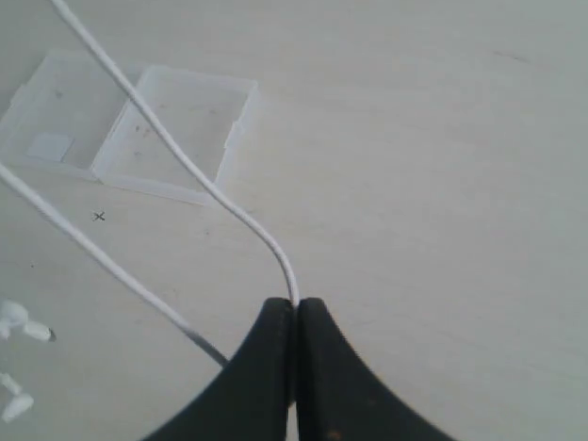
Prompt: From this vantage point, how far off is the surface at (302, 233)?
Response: Approximately 0.319 m.

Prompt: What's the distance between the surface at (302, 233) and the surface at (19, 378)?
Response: About 0.194 m apart.

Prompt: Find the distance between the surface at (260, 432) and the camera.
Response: It's 0.064 m away.

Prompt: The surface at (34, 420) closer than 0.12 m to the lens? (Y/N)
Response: N.

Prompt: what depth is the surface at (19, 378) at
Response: The camera is 0.285 m from the surface at (19, 378).

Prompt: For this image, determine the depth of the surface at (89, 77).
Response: 0.396 m, roughly.

